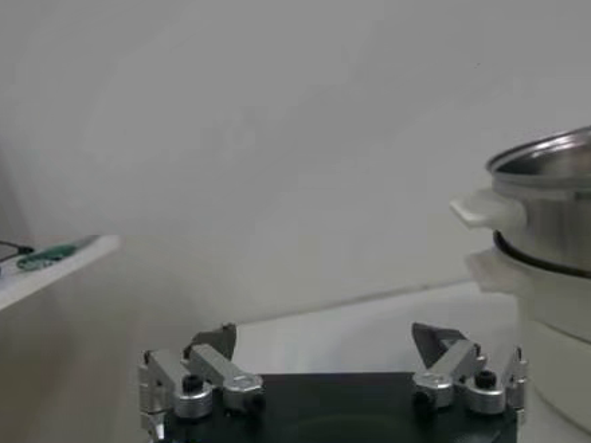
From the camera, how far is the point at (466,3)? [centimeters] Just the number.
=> 61.9
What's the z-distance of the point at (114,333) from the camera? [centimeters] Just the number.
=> 80.8
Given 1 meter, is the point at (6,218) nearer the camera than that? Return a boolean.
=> True
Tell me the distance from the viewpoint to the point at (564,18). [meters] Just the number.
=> 0.606
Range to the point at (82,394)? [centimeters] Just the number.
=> 84.4
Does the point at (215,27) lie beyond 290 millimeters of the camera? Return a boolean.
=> True
